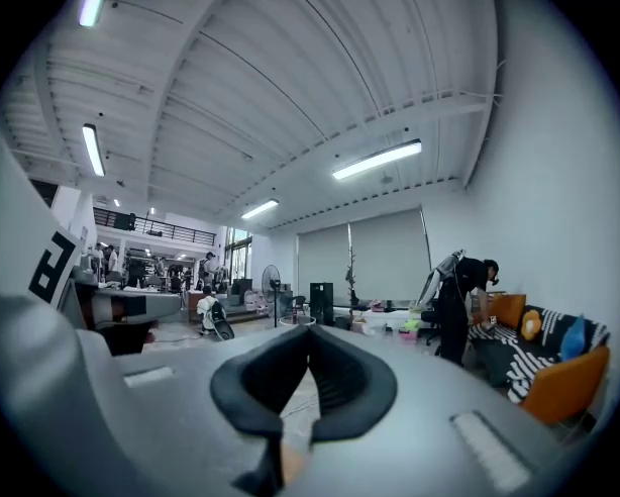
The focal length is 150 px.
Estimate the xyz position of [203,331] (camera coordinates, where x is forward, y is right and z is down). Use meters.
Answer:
(2.382, -2.076, 1.612)

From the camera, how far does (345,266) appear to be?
12.688ft

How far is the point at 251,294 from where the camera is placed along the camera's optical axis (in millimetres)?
4398

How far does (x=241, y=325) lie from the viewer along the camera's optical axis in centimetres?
326.1

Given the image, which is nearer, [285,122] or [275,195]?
[285,122]

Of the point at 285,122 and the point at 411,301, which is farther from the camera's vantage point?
the point at 411,301

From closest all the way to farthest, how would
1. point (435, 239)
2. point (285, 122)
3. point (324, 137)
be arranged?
point (285, 122) < point (324, 137) < point (435, 239)

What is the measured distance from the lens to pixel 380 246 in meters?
3.420

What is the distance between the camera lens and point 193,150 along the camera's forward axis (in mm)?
1713

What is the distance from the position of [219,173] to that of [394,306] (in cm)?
442.8

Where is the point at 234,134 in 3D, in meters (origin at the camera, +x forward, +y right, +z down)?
(1.628, -0.985, -1.502)

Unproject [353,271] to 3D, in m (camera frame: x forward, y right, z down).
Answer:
(3.714, 1.101, 0.568)

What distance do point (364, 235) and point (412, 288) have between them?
1.663 metres

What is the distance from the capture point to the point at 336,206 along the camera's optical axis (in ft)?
12.859

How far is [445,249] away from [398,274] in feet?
3.726

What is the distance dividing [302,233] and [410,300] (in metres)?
3.531

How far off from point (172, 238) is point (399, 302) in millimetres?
8294

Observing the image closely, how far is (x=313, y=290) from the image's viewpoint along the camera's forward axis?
10.973 ft

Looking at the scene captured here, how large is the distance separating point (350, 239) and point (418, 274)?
1.802 m

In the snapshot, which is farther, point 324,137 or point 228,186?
point 228,186

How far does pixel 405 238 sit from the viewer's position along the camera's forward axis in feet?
10.157

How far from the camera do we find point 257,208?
305.8 cm

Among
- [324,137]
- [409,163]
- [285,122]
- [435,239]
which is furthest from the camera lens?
[435,239]
